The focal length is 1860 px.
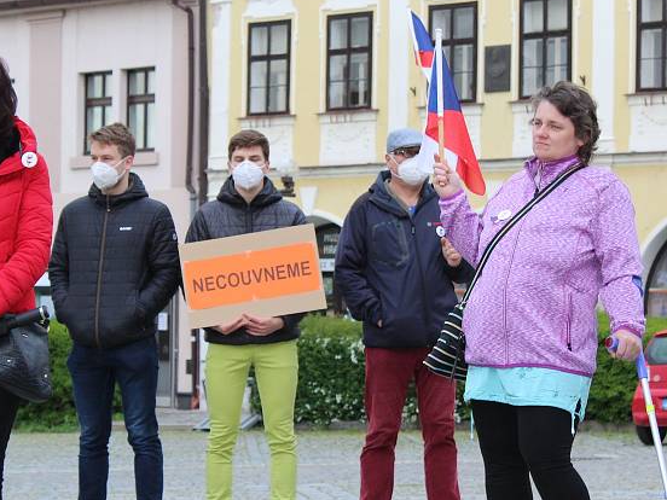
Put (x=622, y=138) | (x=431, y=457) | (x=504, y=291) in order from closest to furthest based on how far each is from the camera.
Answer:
(x=504, y=291), (x=431, y=457), (x=622, y=138)

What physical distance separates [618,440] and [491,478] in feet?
48.7

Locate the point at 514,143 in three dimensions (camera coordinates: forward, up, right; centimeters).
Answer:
(3138, 180, 305)

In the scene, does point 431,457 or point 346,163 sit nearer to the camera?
point 431,457

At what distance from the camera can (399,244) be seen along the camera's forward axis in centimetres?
898

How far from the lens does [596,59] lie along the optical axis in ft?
99.2

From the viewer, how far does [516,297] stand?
6887mm

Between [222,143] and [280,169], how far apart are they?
194 centimetres

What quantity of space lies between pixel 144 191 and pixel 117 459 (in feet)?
32.1

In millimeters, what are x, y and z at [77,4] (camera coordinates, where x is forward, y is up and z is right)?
(36360, 4797, -4986)

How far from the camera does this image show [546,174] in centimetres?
712

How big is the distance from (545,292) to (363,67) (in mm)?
26406

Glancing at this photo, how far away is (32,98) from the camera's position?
121 feet

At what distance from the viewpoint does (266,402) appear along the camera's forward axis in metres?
9.04

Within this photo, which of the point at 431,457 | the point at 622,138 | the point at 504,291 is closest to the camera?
the point at 504,291

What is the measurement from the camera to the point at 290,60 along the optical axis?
33.7m

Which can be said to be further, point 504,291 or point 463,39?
point 463,39

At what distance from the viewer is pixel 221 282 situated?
912cm

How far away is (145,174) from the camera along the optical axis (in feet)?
116

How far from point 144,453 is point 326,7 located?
81.3 ft

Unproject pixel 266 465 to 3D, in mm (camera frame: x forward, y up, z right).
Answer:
(17648, -2050, -637)

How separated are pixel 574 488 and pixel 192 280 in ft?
9.65
